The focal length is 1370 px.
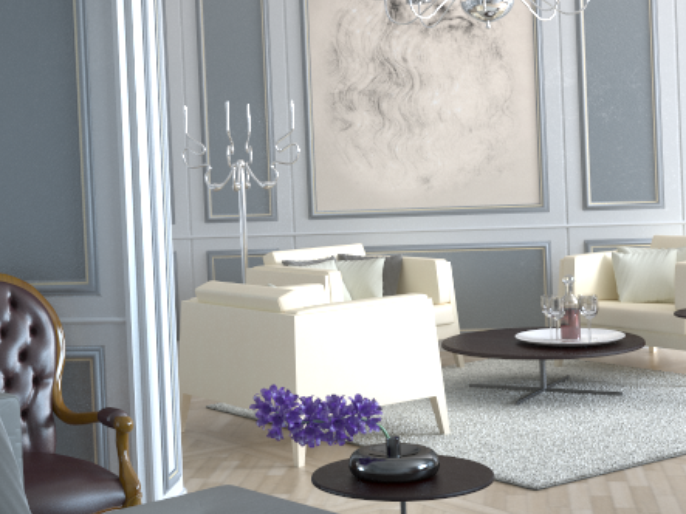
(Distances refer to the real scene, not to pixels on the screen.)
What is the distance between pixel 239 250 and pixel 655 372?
2352 millimetres

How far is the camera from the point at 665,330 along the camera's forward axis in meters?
6.35

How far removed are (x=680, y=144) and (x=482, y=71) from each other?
109cm

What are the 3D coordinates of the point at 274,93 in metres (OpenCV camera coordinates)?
(-0.38, -0.91, 7.57)

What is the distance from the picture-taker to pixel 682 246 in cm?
695

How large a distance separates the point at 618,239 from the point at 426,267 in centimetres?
116

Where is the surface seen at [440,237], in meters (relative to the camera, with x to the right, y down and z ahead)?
(0.52, -0.11, 7.53)

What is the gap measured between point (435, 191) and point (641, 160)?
1.08 metres

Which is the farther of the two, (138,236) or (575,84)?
(575,84)

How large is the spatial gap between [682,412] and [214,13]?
342 centimetres

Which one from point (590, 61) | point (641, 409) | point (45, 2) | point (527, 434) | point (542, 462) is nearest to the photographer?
point (45, 2)

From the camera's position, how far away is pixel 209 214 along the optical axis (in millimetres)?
7663

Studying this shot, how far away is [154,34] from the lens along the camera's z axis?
4147 mm

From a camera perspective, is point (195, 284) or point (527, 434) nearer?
point (527, 434)

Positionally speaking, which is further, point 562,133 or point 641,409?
point 562,133

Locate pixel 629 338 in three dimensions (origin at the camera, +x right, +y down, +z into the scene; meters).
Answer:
(1.25, 0.35, 6.22)

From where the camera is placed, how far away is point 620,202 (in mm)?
7396

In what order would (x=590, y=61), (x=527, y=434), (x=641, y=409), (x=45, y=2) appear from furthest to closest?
(x=590, y=61), (x=641, y=409), (x=527, y=434), (x=45, y=2)

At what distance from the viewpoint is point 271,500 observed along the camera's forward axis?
10.1ft

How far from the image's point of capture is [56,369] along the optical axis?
3.93 m

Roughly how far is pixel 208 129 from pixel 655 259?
2504 mm

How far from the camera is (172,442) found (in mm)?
4250

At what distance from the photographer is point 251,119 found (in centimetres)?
760
